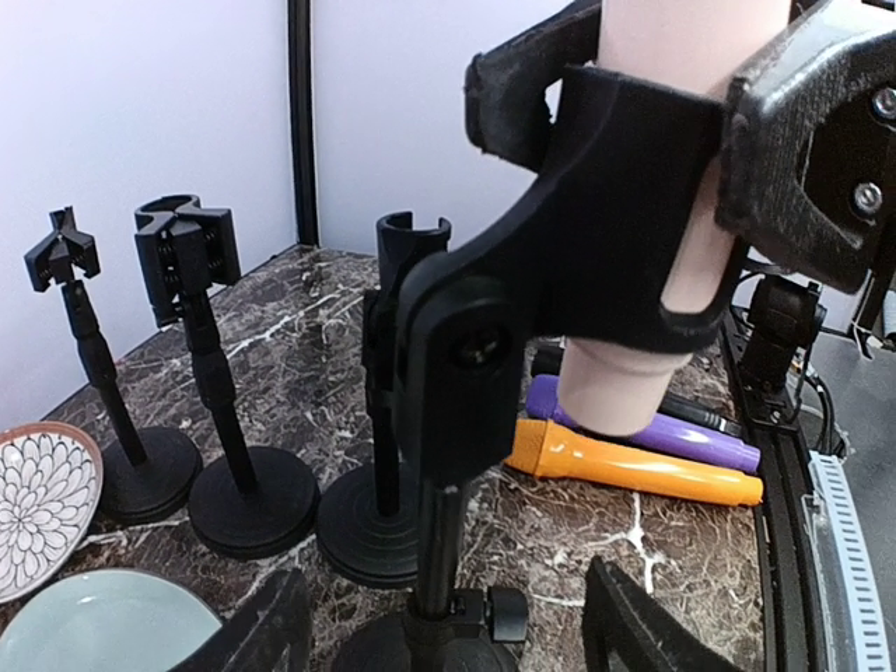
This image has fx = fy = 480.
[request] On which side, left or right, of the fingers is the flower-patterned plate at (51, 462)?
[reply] Left, as far as I can tell.
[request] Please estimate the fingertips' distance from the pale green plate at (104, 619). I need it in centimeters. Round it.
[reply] Estimated at 30 centimeters.
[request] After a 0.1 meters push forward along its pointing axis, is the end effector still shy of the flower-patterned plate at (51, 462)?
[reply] Yes.
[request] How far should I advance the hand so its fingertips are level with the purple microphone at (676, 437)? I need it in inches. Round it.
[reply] 10 inches along the approach axis.
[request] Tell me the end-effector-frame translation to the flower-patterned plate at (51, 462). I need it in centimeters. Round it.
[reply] Move 37 centimeters to the left, 16 centimeters down and 20 centimeters forward.
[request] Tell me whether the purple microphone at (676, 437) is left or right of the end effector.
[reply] Right, judging by the image.
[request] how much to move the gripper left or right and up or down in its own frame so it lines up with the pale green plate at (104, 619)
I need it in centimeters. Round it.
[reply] In the tool frame, pointing the fingers straight at the pale green plate at (104, 619) calls for a shift of 23 centimeters to the left and 18 centimeters down.
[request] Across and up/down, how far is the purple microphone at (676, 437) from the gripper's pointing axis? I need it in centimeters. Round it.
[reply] Aligning the claw with the purple microphone at (676, 437) in gripper coordinates takes 21 centimeters to the right and 15 centimeters down.
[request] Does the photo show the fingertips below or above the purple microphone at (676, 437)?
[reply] In the photo, the fingertips are below the purple microphone at (676, 437).
